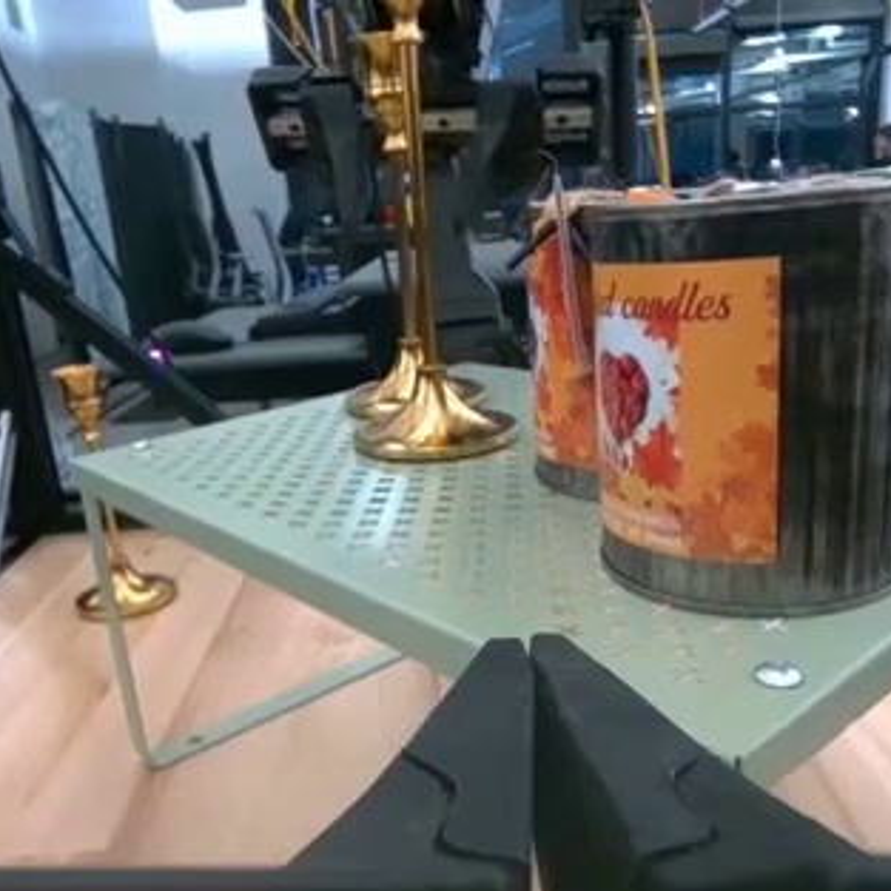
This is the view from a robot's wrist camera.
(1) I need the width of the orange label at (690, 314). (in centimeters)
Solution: About 3.7 centimeters.
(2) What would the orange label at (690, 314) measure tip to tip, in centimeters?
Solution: About 5.8 centimeters.
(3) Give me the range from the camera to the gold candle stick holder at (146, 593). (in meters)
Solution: About 0.627 meters.
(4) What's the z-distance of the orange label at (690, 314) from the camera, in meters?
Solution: About 0.170 meters.
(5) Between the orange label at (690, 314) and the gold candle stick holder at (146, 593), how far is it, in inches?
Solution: About 20.8 inches.
